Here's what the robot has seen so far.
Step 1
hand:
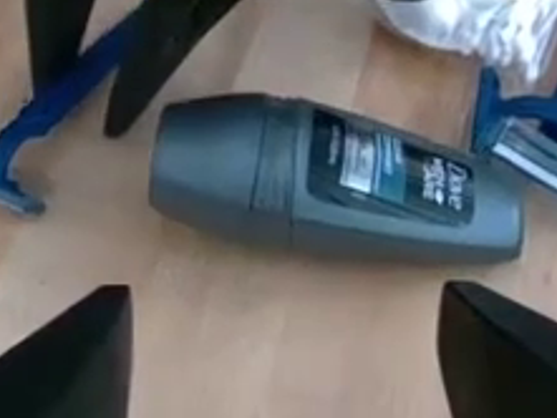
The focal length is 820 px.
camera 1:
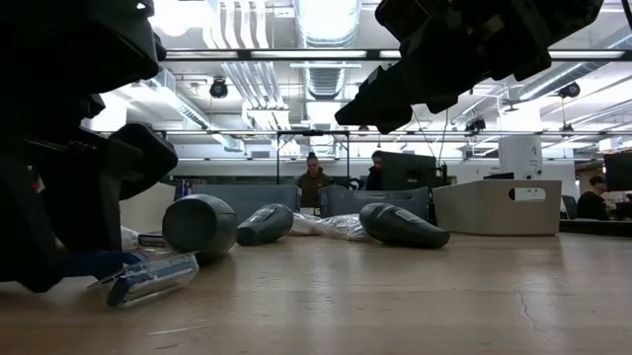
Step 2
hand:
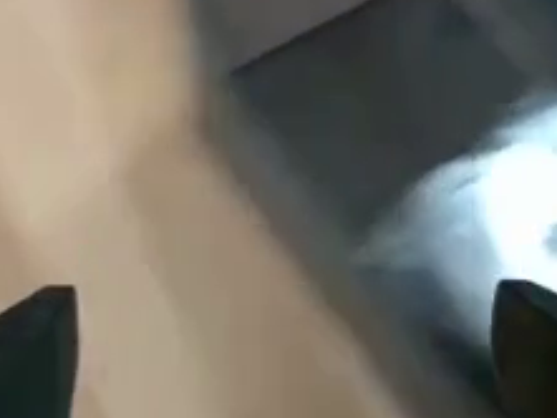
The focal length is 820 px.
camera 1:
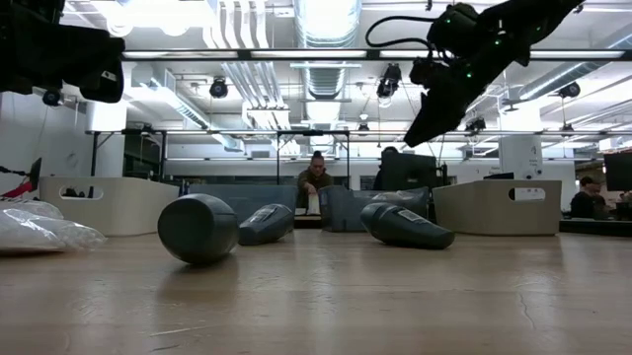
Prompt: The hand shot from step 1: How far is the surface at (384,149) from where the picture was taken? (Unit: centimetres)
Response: About 23.8 centimeters.

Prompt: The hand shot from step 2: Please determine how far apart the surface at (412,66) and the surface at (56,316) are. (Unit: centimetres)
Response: About 24.0 centimeters.

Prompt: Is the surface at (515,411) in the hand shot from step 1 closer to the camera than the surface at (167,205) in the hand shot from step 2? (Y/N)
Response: Y.

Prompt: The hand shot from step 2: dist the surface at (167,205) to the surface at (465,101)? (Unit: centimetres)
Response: About 11.7 centimeters.

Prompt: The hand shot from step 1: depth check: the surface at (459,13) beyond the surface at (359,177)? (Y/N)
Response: Y.

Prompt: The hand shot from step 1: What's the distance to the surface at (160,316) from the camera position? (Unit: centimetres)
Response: About 23.9 centimeters.

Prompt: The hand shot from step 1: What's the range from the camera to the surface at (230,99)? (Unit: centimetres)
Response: About 23.7 centimeters.

